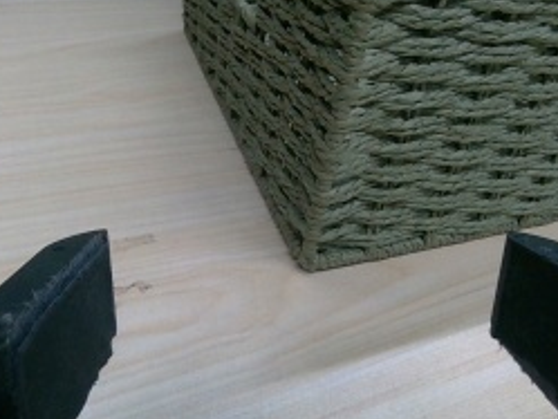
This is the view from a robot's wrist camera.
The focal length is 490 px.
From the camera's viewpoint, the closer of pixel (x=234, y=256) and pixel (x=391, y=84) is pixel (x=391, y=84).
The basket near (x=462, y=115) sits 0.193 m from the camera.
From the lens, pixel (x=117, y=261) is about 0.215 m away.
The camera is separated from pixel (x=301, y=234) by 0.214 m.
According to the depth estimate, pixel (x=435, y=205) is 0.220 m from the camera.
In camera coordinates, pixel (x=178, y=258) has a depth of 0.219 m.
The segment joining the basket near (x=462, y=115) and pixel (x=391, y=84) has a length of 0.039 m.
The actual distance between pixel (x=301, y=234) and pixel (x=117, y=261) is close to 0.083 m.
